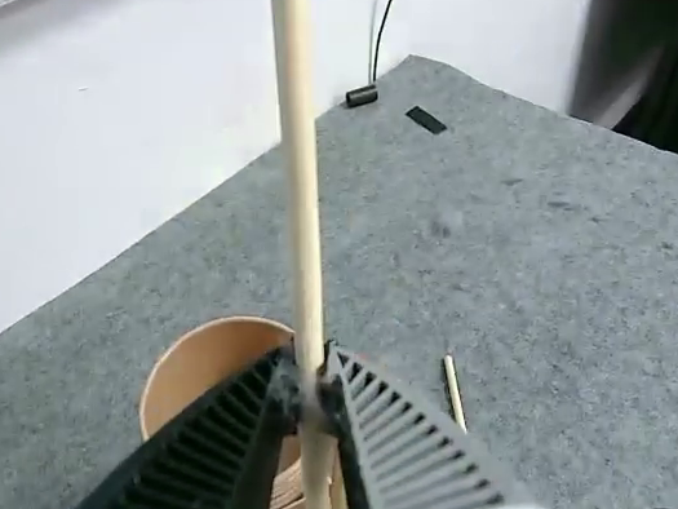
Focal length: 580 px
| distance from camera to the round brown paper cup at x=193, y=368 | 269 millimeters |
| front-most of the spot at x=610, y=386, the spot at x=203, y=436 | the spot at x=203, y=436 |
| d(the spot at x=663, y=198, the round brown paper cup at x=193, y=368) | 465 millimeters |
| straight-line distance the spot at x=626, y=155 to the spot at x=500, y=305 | 235 millimeters |
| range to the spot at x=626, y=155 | 583 millimeters |
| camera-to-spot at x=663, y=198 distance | 540 millimeters |
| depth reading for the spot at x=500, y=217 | 537 millimeters |
